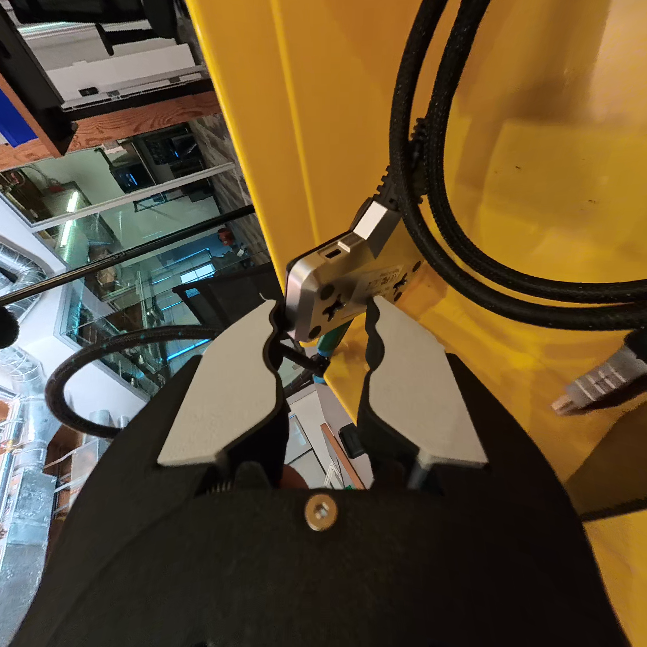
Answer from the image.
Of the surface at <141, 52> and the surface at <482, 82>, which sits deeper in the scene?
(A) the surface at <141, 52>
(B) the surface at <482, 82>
(A) the surface at <141, 52>
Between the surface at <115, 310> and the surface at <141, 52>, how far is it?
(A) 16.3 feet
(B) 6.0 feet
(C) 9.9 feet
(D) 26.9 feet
(C) 9.9 feet
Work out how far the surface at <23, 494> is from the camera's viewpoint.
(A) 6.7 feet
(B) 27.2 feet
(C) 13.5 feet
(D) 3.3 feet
(A) 6.7 feet
